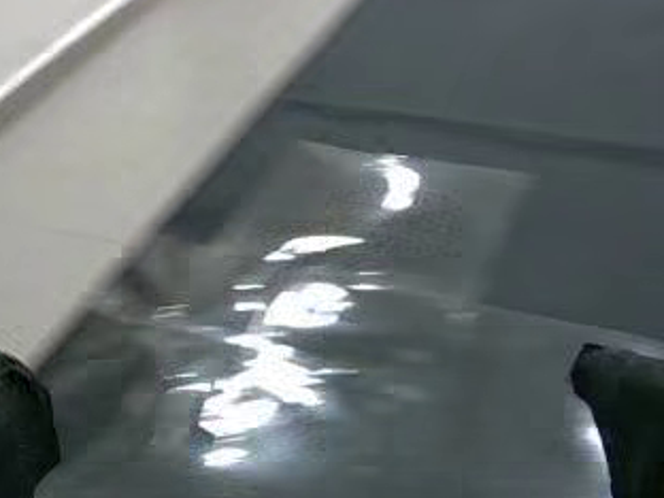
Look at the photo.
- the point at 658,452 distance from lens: 0.090 meters
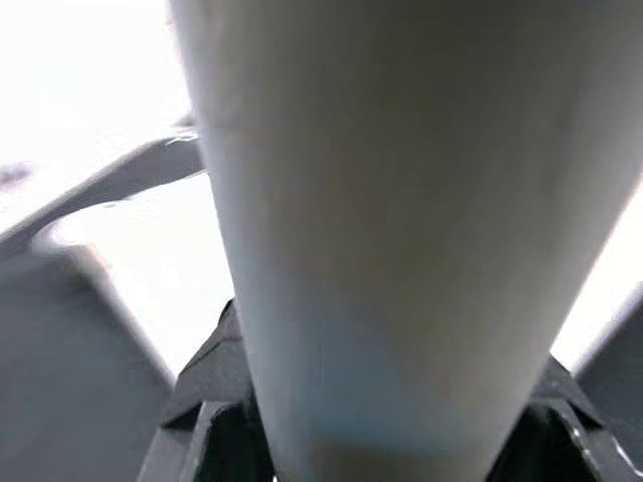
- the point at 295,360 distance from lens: 0.062 meters
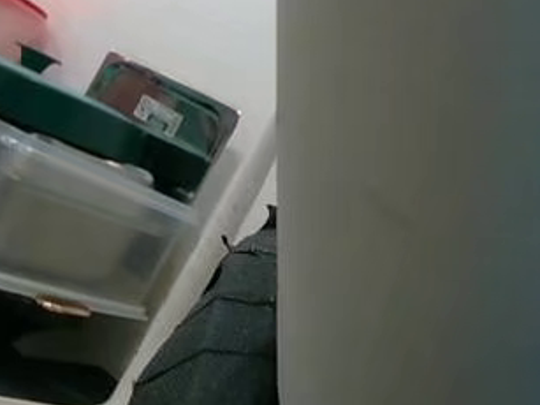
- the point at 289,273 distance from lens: 0.063 meters
